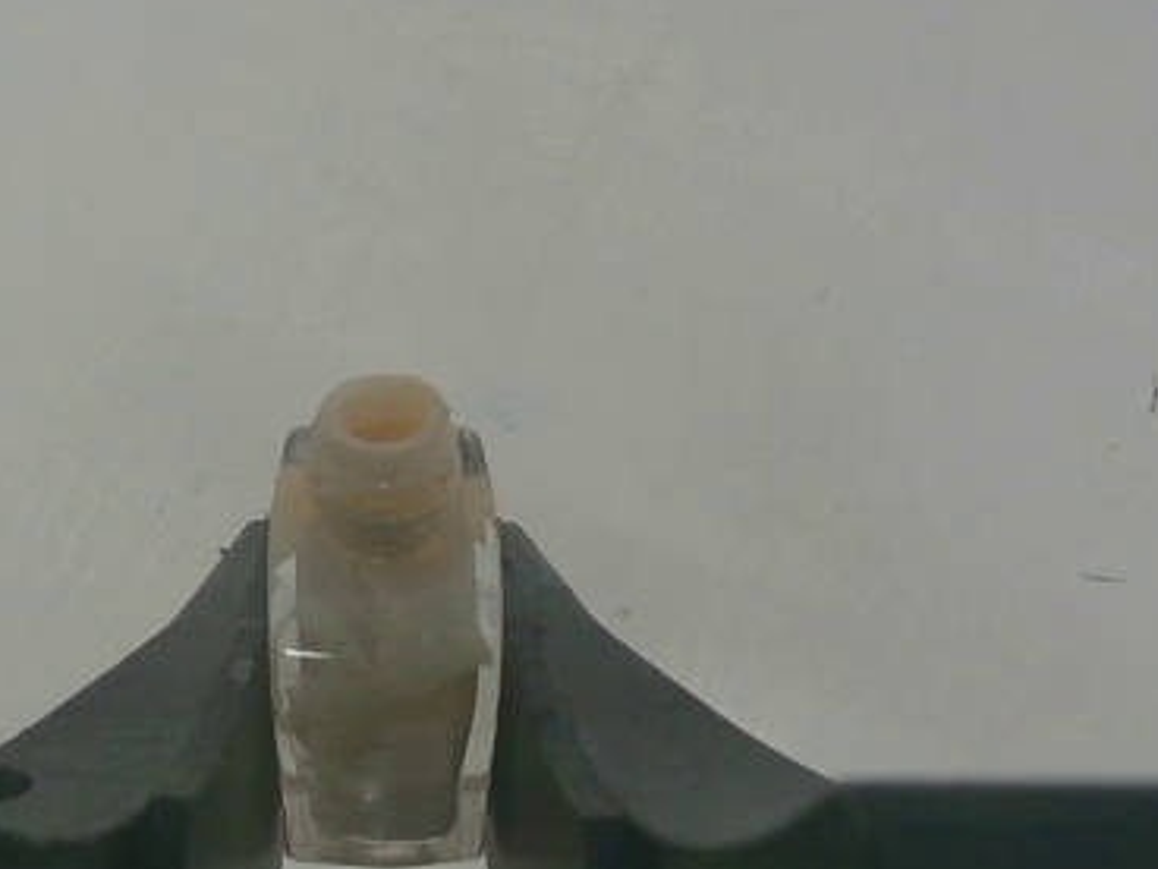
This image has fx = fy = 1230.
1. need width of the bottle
2.0 centimetres
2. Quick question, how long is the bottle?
4.5 centimetres
